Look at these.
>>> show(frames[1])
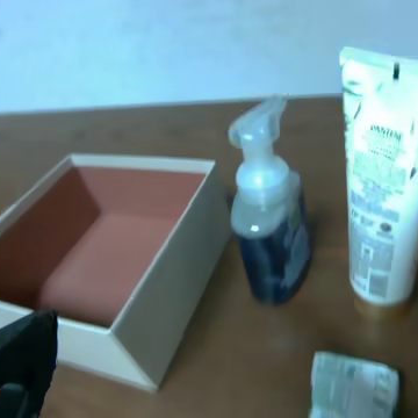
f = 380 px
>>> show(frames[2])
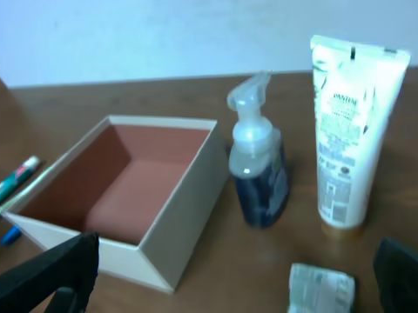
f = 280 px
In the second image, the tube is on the right.
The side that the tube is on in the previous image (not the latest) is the right.
